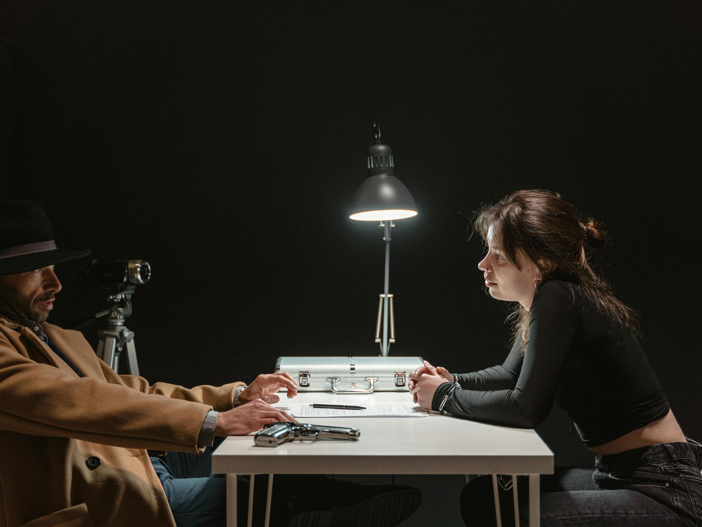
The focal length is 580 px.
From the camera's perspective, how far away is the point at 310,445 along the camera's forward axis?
1304 millimetres

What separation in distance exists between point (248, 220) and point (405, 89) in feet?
3.21

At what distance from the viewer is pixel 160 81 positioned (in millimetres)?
2752

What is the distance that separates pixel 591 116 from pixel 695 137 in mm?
484

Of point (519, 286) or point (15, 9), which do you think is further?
point (15, 9)

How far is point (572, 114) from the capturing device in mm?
2749

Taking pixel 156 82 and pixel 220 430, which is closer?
pixel 220 430

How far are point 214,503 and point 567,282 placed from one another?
1.09 m

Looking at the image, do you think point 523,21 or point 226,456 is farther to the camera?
point 523,21

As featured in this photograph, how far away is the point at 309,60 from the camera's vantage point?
2.76 m

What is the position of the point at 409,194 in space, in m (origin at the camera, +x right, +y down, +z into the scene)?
(0.23, -0.27, 2.26)

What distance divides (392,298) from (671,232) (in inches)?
53.5

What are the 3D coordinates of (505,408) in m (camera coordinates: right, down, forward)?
(0.39, 0.36, 1.46)

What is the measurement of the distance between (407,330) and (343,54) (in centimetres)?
136

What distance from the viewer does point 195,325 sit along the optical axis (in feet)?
9.12

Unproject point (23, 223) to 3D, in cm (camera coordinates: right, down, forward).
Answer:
(-87, -11, 151)

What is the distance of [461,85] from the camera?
2.77m

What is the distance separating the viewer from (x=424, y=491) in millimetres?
2764

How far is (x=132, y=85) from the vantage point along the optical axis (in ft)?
9.03

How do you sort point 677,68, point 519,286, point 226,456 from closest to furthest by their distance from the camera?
1. point 226,456
2. point 519,286
3. point 677,68

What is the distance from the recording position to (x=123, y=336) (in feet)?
7.75

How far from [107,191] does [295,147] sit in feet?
3.05

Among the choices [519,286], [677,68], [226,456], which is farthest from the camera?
[677,68]
